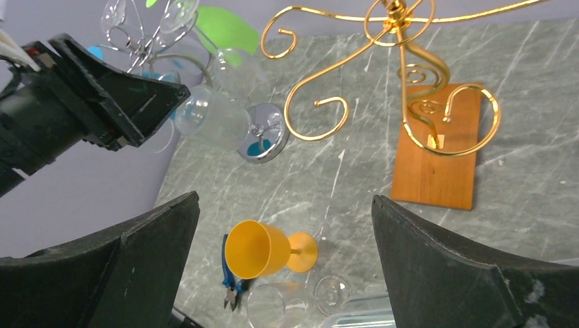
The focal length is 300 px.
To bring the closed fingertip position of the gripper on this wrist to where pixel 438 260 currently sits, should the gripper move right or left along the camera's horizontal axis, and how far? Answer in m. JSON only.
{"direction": "right", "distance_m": 0.044}

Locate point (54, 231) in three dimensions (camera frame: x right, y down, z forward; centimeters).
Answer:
(-53.9, 15.6, 65.8)

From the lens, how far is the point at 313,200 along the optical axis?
23.18 inches

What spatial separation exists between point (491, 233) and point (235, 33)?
20.10 inches

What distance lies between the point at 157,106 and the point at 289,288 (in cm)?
25.9

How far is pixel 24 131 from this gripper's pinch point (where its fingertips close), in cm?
21.6

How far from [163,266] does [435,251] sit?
0.307 feet

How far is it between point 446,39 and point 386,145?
0.759 ft

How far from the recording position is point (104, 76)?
0.244m

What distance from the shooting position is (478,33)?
531 mm

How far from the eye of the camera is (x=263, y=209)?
64.0cm

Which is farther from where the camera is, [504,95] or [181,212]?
[504,95]

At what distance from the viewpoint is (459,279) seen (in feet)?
0.226

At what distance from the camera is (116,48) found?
1.445ft

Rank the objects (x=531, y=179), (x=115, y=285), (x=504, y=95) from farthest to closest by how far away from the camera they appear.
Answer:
1. (x=504, y=95)
2. (x=531, y=179)
3. (x=115, y=285)

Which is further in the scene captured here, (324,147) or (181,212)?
(324,147)

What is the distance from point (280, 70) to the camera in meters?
0.740

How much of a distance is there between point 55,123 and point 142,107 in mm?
67

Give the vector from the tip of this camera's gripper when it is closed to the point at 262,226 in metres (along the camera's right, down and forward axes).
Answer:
(-0.045, 0.081, 0.314)

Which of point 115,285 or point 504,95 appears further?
point 504,95

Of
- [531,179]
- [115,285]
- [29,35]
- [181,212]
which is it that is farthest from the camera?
[29,35]

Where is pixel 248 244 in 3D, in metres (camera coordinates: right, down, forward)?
(-0.074, 0.132, 0.479)

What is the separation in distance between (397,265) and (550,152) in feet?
1.528

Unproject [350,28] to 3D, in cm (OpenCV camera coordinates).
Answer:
(12.4, -29.9, 65.8)

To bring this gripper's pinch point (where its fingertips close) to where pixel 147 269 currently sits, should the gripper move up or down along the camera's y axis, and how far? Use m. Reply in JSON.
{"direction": "down", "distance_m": 0.017}

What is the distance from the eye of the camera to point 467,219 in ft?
1.488

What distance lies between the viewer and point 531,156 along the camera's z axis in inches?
17.23
